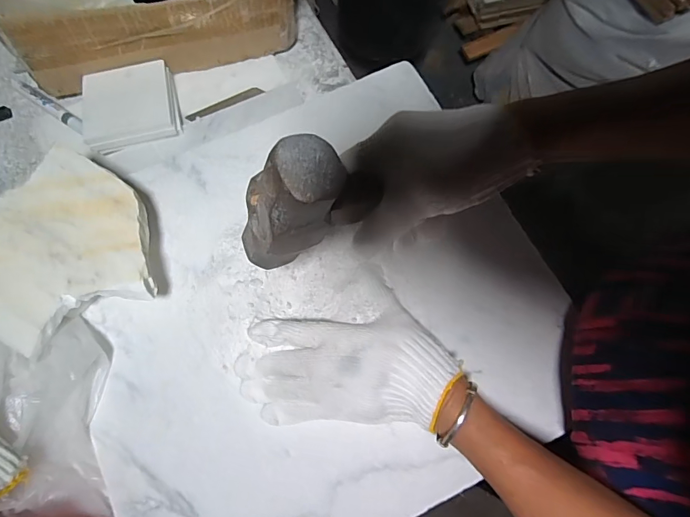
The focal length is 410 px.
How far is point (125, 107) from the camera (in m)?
0.480
